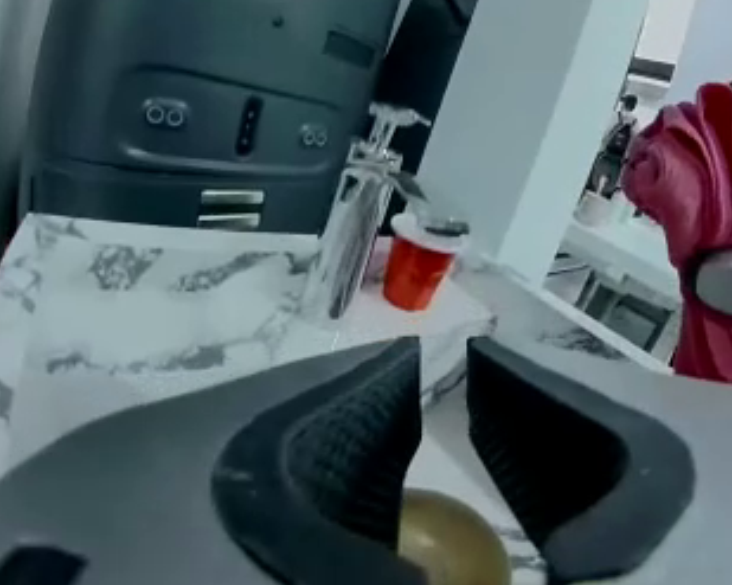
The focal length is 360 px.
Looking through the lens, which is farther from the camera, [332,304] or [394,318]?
[394,318]

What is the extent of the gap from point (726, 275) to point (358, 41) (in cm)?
59.6

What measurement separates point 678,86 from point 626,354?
17.739ft

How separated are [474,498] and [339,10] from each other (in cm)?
65.5

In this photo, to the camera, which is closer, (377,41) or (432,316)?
(432,316)

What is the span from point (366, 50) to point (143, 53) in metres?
0.351

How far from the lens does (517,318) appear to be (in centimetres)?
38.1

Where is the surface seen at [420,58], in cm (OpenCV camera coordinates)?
(12.0, -57.6, 75.4)

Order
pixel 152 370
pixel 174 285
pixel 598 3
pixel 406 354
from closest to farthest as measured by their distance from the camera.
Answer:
pixel 406 354 < pixel 152 370 < pixel 174 285 < pixel 598 3

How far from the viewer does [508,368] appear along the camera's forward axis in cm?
9.1

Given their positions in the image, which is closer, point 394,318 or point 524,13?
point 394,318

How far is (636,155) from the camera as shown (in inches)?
4.55

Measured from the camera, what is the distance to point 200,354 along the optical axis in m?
0.244

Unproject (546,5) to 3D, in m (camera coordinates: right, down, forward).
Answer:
(0.268, -0.426, 0.379)

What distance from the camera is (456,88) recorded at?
21.96 inches

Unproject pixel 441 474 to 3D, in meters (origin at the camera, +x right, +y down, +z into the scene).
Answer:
(0.068, 0.185, 0.362)

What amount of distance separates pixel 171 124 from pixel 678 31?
5924 millimetres

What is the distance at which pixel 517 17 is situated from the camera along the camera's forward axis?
424 mm

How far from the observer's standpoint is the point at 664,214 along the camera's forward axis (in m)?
0.112

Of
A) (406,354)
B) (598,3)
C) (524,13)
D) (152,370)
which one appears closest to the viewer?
(406,354)

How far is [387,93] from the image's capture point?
0.828 m

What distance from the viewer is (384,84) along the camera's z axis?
2.701ft

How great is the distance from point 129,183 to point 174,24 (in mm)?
211
